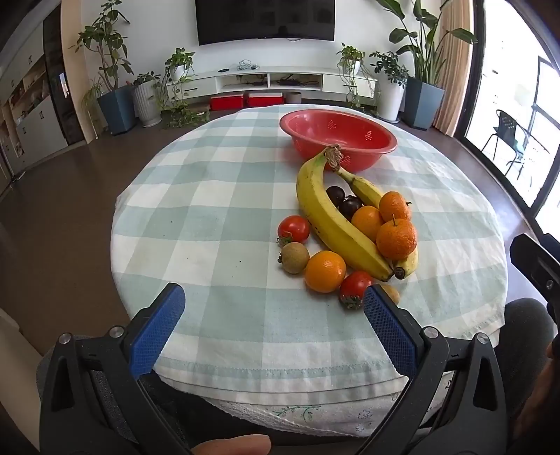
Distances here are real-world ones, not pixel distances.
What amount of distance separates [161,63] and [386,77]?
2.329 metres

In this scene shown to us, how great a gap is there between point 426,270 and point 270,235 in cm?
18.5

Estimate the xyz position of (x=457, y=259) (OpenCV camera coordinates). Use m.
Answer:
(0.237, 0.045, 0.200)

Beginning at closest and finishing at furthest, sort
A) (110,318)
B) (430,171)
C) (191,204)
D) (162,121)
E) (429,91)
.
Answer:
(191,204) → (430,171) → (110,318) → (429,91) → (162,121)

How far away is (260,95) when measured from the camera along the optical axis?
1881mm

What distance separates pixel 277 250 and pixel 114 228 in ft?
0.755

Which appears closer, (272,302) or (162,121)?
(272,302)

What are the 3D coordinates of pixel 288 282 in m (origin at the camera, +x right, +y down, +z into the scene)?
(0.014, 0.054, 0.197)

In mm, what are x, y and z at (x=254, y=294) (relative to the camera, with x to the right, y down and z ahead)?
(-17, 63, 188)

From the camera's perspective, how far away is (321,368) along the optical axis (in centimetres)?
14.2

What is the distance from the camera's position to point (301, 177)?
257mm

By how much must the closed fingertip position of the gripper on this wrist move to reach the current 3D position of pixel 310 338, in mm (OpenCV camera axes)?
(31, 59, 28)

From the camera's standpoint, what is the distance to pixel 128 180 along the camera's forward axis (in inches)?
48.83

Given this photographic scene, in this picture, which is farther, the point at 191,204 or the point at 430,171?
the point at 430,171

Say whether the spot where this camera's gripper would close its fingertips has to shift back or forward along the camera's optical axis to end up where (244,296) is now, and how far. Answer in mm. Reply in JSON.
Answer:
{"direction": "forward", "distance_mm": 56}

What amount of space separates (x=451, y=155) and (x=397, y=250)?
7.068 ft

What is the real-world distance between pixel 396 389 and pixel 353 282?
10.7 cm

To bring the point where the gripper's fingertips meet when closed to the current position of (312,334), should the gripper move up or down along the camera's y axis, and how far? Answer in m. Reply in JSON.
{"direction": "down", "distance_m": 0.056}

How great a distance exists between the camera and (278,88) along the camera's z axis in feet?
5.744

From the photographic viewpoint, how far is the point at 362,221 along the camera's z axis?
21.9 cm

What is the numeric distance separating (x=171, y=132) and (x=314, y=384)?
2072 millimetres

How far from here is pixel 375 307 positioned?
9.2 centimetres

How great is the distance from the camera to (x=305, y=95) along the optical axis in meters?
2.022

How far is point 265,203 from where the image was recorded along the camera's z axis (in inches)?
10.80

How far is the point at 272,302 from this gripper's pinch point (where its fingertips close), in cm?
6.2

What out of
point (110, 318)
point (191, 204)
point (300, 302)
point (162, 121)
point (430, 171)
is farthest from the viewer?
point (162, 121)

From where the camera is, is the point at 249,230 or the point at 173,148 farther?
the point at 173,148
